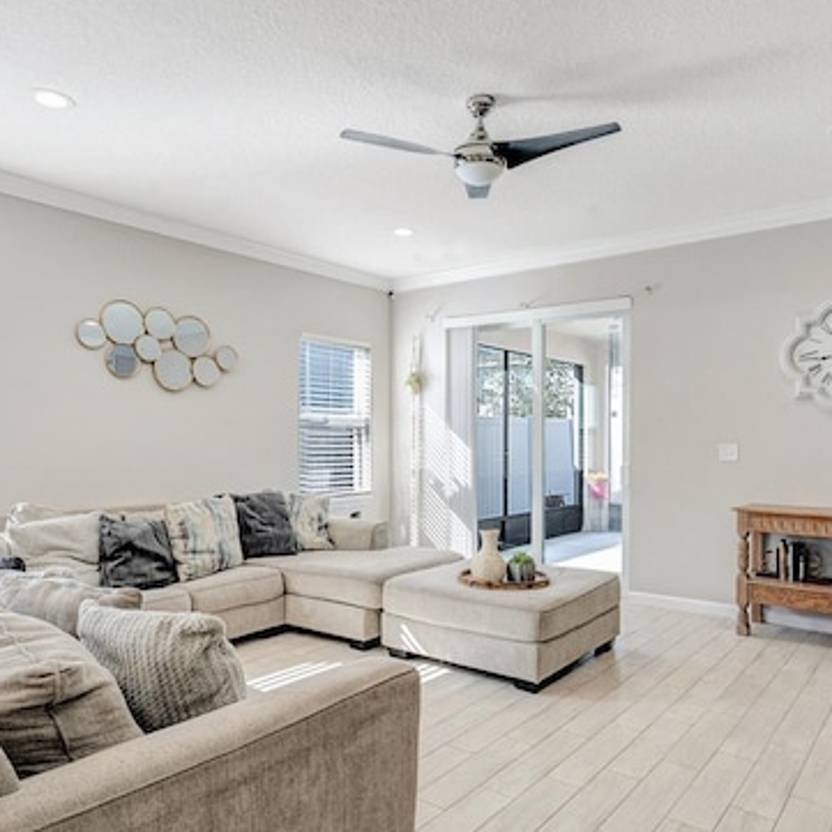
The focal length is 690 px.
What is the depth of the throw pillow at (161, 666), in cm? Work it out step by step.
Edge pixels: (85, 647), (234, 647)
Actual size ~ 33.4 cm
Size in pixels = 234 - 85 = 149 px
Depth = focal length * actual size / size in pixels = 690 * 33.4 / 149 = 154.7 cm
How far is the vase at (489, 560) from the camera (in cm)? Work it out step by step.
Edge pixels: (496, 528), (484, 584)
Actual size ~ 32.0 cm
Size in pixels = sqrt((496 - 484)**2 + (584 - 528)**2) = 57 px
Depth = focal length * actual size / size in pixels = 690 * 32.0 / 57 = 387.4 cm
